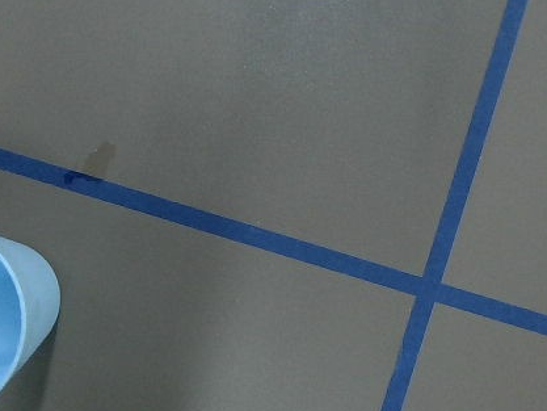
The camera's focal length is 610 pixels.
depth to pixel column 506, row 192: 31.5 centimeters
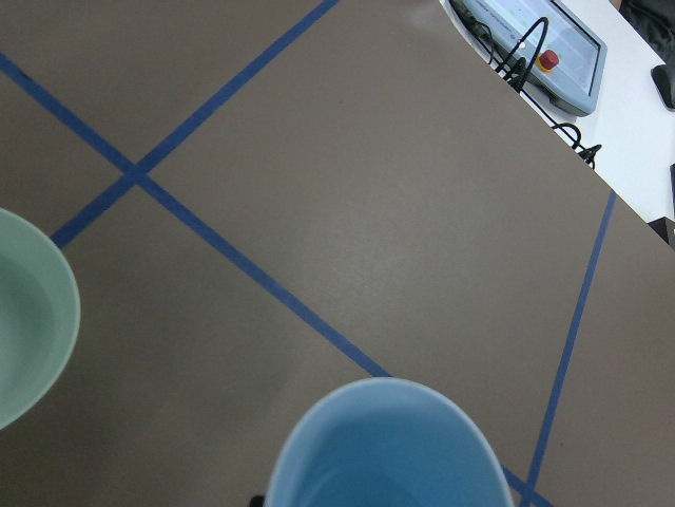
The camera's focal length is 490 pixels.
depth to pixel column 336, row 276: 38.2 centimeters
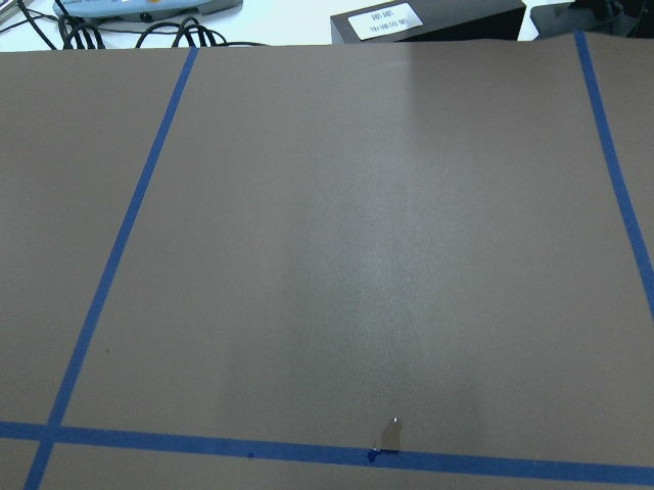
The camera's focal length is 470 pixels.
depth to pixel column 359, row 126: 43.3 centimeters
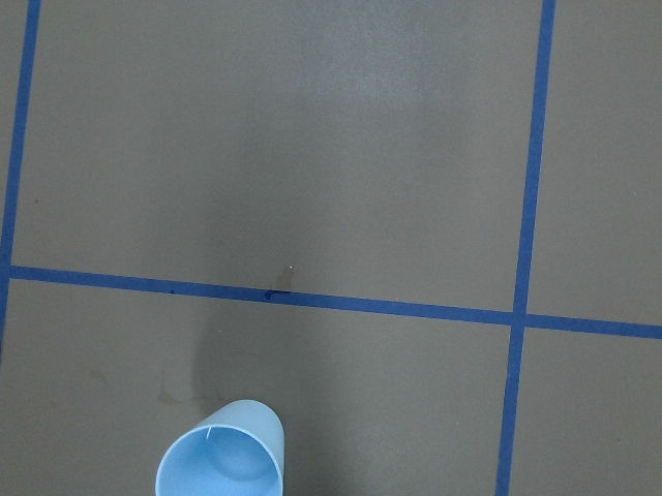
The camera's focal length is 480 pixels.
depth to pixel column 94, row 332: 37.0 centimeters
